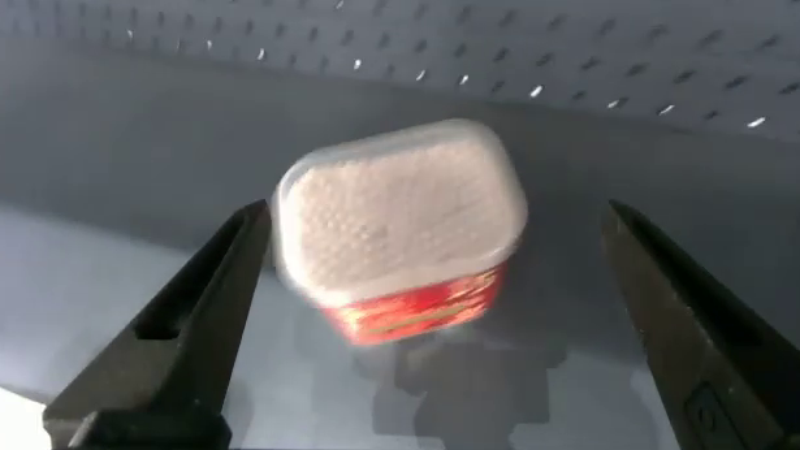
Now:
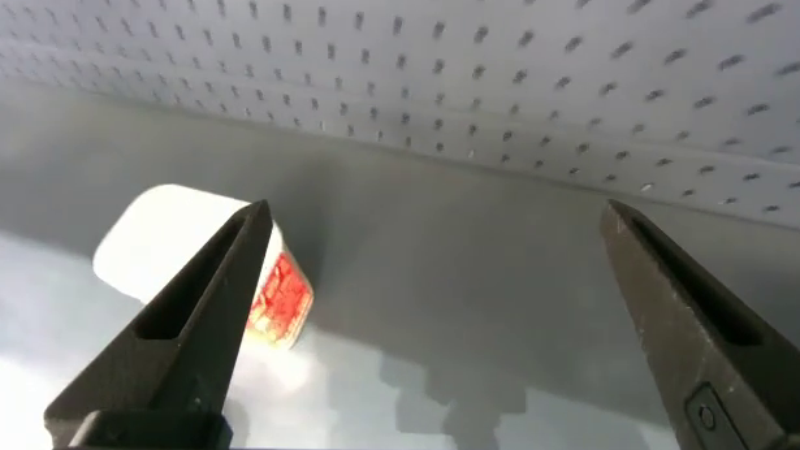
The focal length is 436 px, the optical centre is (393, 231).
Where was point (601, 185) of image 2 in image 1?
[608, 111]
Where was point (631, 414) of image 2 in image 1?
hidden
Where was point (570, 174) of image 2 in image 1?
[574, 101]
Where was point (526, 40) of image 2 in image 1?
out of view
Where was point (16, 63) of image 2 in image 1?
out of view
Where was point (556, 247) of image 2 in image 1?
[560, 185]
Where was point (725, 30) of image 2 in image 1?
out of view
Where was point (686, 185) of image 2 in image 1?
[710, 104]
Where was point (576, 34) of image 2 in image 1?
out of view
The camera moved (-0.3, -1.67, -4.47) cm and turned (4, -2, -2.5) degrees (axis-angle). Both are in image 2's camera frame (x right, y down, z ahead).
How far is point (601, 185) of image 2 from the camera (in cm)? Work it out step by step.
Same point in image 1: (608, 111)
Lens distortion: small
Without the rotation = (608, 111) rotated by (-4, 2, 2.5) degrees = (628, 151)
Disparity in y = 151 - 185 = -34 px
Pixels from centre = 151 - 231 = -80 px
Depth = (focal length * move down - pixels from centre * move ahead) / disparity = (436 * (-1.67) - (-80) * (-4.47)) / (-34) = (-728.12 - 357.6) / (-34) = -1085.72 / (-34) = 31.9 cm
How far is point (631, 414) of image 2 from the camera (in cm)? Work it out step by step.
Same point in image 1: hidden, so can't triangulate
Depth ~ 23.8 cm
